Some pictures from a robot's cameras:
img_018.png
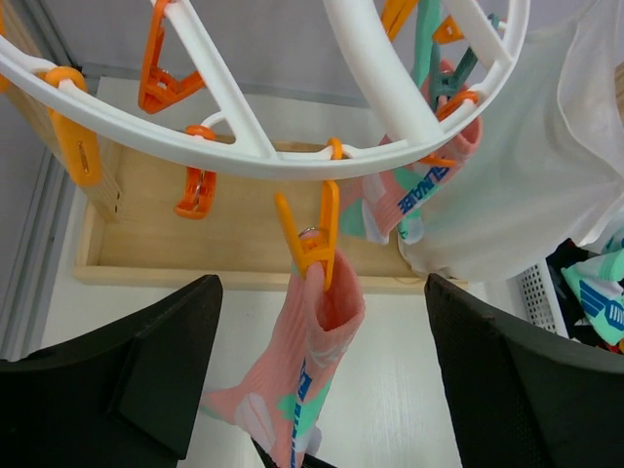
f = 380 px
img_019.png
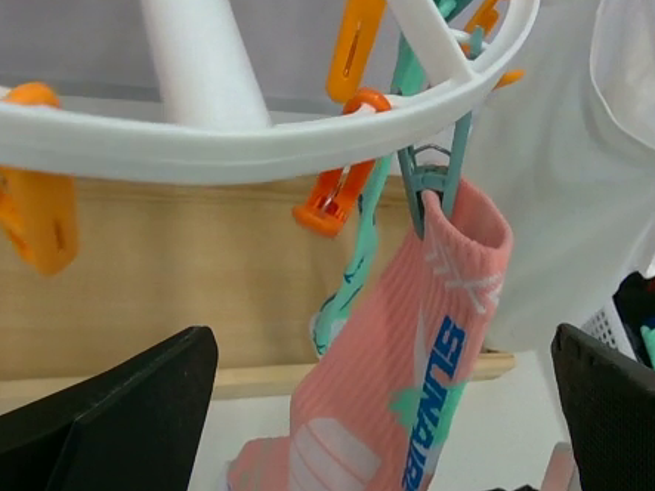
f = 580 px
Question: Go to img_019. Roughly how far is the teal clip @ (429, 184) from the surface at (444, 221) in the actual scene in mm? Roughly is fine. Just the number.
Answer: 16

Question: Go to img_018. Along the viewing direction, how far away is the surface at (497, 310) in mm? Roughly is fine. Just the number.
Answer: 102

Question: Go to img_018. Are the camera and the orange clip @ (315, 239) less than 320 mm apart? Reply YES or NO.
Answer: YES

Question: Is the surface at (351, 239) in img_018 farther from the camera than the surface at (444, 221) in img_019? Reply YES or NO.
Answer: YES

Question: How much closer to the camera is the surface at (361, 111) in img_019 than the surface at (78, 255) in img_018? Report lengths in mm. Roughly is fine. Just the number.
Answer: 337

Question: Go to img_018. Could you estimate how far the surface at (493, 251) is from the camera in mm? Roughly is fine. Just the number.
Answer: 443

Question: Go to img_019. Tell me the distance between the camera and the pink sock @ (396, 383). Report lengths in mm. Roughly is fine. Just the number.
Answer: 237

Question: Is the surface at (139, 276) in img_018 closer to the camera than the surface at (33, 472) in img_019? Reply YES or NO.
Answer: NO

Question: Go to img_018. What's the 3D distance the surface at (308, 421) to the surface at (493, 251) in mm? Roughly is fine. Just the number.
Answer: 328

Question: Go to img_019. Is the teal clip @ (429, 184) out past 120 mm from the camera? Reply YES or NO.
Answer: YES

